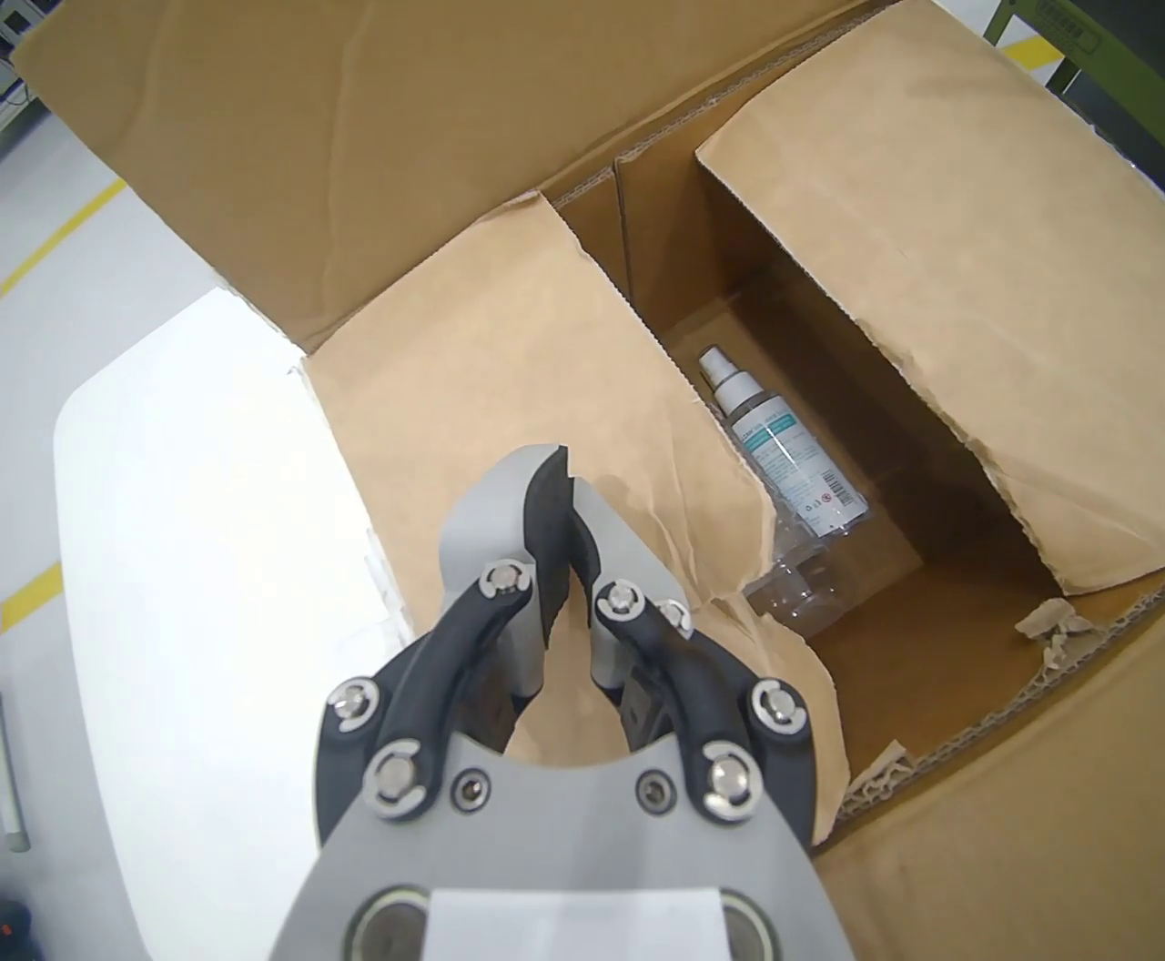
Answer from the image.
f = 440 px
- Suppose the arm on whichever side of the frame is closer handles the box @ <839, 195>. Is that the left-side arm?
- no
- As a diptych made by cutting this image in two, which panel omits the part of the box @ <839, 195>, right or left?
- left
